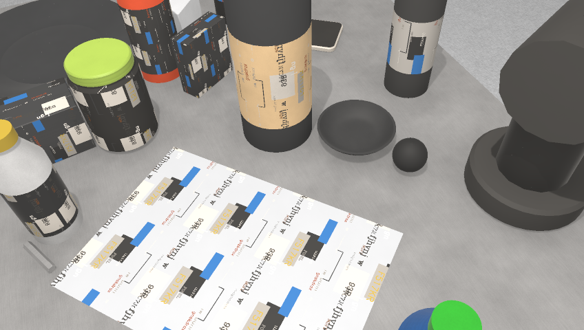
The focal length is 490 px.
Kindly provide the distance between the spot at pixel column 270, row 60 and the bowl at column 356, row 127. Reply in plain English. Best guess: 0.170 m.
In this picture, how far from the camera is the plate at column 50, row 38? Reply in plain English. Its depth is about 0.775 m.
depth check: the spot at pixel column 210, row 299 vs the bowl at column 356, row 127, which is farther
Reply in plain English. The bowl at column 356, row 127 is further away.
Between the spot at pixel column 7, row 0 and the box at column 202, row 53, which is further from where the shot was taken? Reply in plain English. Probably the spot at pixel column 7, row 0.
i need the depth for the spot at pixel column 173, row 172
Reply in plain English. The camera is 0.588 m from the spot at pixel column 173, row 172.
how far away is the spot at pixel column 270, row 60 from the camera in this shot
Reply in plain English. It's 0.500 m away.
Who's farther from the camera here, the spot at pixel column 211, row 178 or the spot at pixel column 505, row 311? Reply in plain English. The more distant is the spot at pixel column 211, row 178.
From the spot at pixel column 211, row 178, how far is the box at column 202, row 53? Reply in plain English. About 0.173 m.
